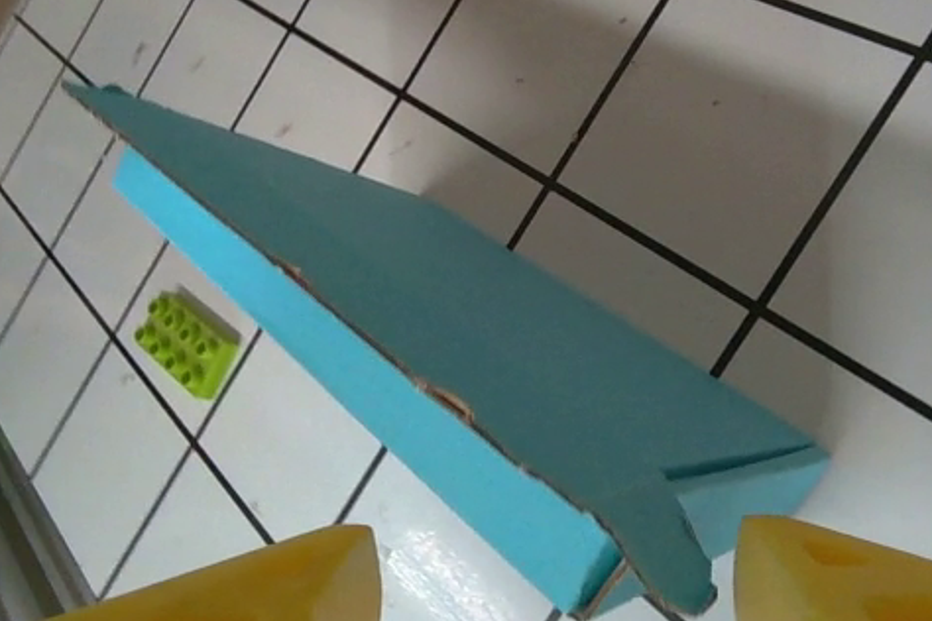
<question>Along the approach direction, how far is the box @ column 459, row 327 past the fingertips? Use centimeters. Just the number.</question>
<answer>8.5</answer>
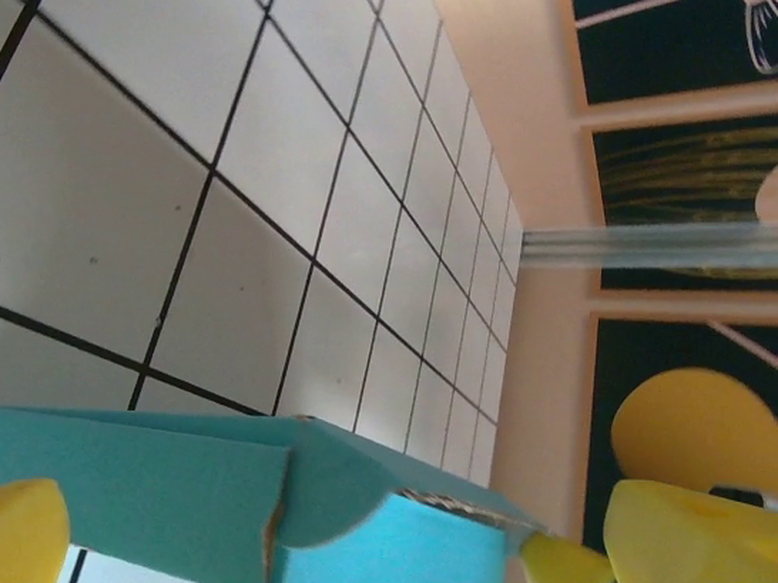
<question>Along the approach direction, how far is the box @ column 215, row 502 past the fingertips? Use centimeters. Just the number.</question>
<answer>1.7</answer>
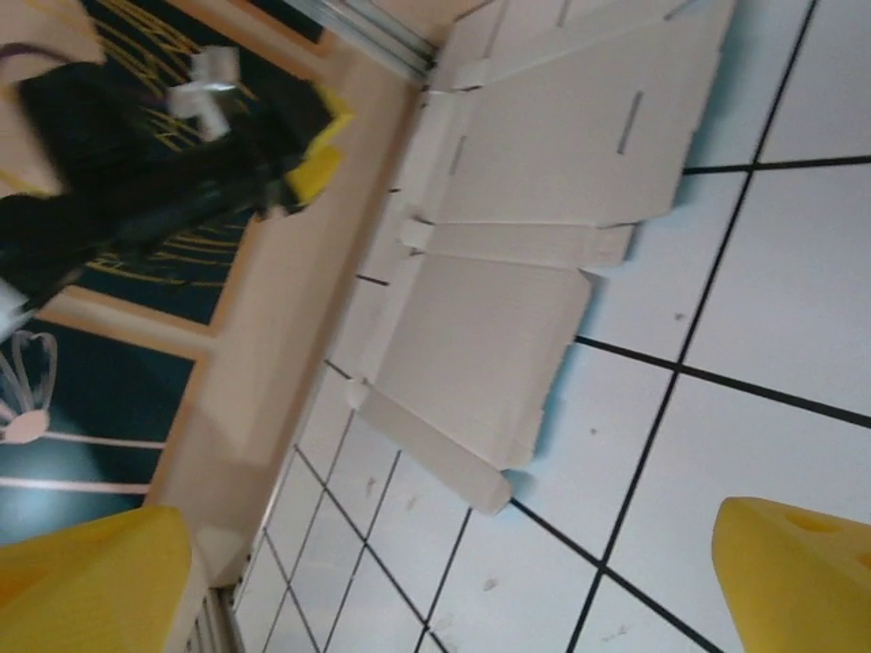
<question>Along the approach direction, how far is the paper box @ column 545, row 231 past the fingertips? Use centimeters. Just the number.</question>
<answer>28.2</answer>
